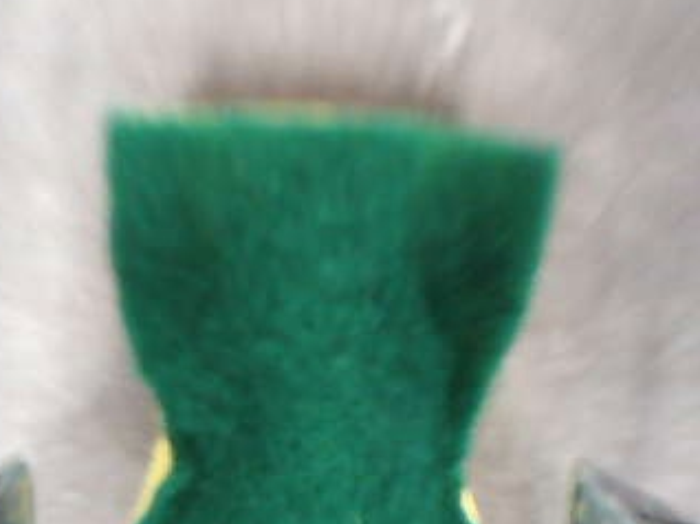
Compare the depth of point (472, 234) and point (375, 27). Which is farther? Point (375, 27)
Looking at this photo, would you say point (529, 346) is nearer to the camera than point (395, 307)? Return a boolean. False
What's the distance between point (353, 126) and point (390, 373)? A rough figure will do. 4 cm
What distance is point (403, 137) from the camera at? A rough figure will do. 14 cm
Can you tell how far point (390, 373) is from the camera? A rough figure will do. 15 cm
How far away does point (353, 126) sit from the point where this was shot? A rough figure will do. 14 cm
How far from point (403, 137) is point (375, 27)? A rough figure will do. 4 cm
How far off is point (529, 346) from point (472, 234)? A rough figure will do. 4 cm
